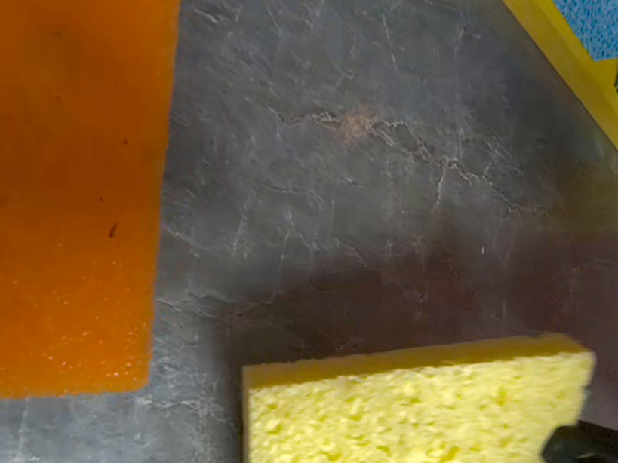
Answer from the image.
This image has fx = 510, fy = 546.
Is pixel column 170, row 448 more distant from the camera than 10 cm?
Yes
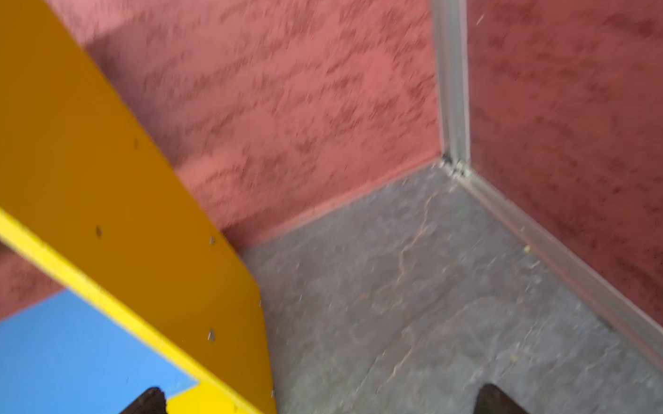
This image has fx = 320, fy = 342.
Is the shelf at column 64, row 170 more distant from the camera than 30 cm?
No
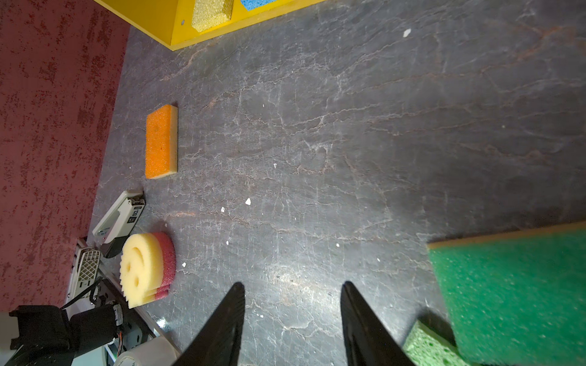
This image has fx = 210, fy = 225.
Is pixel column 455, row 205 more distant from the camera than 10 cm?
Yes
